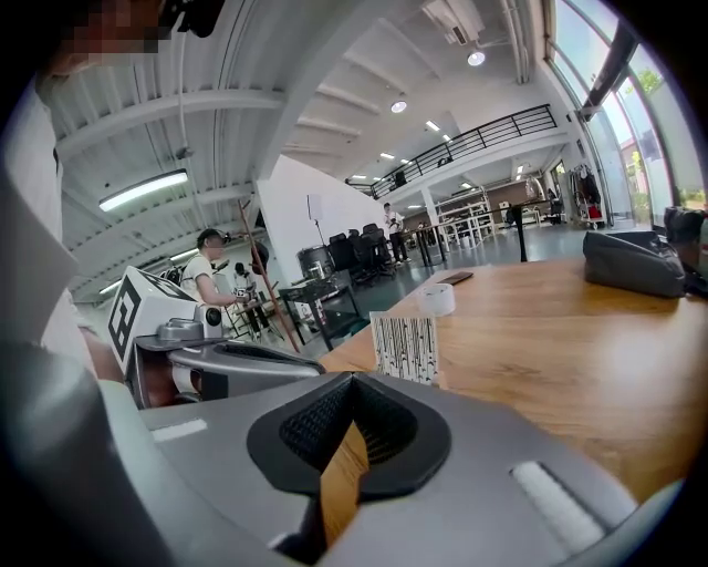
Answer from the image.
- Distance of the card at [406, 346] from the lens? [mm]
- 198 millimetres
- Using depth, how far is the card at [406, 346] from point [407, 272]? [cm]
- 314.3 centimetres
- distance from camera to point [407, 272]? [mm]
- 3166 millimetres
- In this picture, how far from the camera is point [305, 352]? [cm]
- 202.0 centimetres
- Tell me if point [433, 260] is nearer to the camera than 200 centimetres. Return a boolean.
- false
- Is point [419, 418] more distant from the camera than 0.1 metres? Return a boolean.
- false
